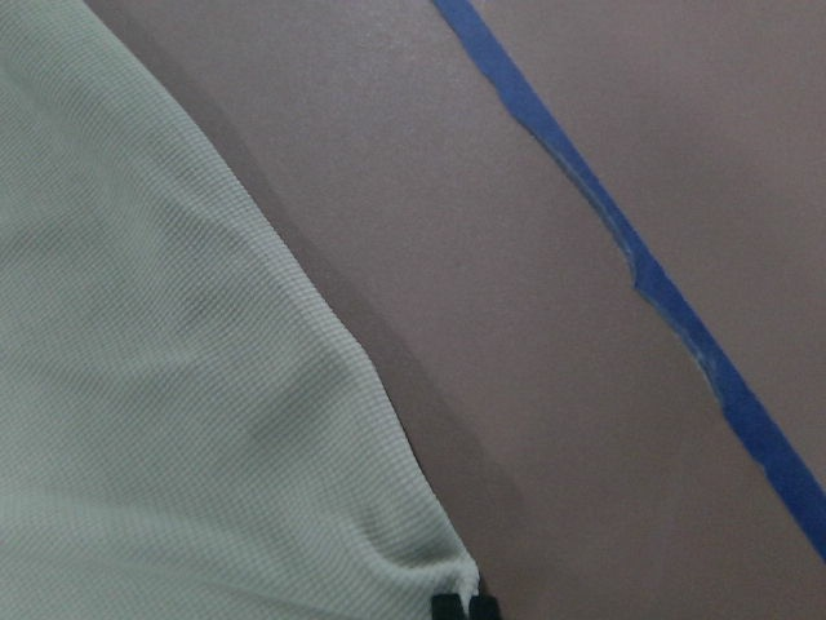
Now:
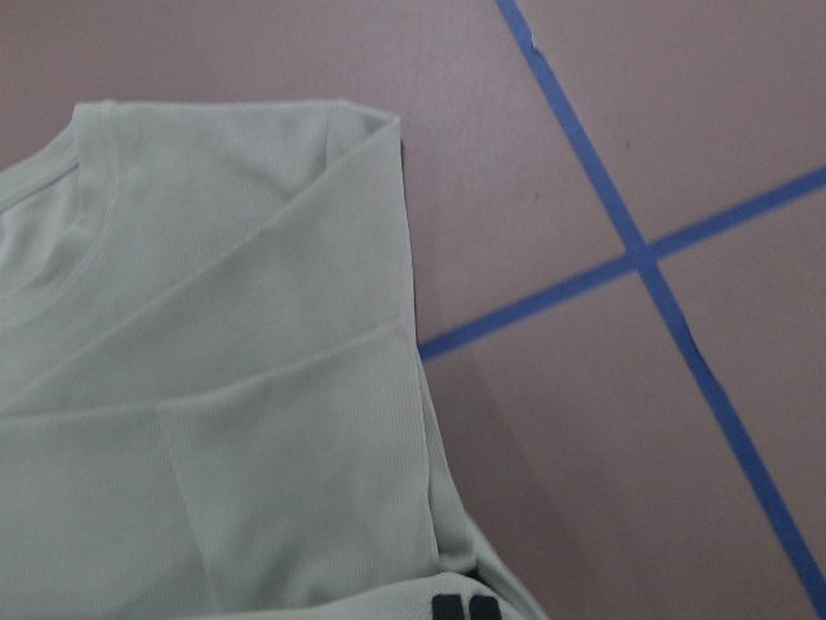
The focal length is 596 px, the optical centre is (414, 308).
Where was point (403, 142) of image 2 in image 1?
out of view
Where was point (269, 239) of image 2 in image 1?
out of view
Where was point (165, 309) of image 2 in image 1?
out of view
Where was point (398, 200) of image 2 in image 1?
out of view
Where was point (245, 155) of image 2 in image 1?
out of view
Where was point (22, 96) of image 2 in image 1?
out of view
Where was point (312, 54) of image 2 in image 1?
out of view
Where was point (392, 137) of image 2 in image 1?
out of view
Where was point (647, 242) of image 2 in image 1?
out of view
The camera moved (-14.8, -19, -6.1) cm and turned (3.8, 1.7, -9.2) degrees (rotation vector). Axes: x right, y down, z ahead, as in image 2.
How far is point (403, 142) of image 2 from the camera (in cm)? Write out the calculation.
Match in image 1: out of view, so can't triangulate
Estimated depth ≈ 33.6 cm
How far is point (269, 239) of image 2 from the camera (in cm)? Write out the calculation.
Match in image 1: out of view, so can't triangulate
Estimated depth ≈ 32.5 cm
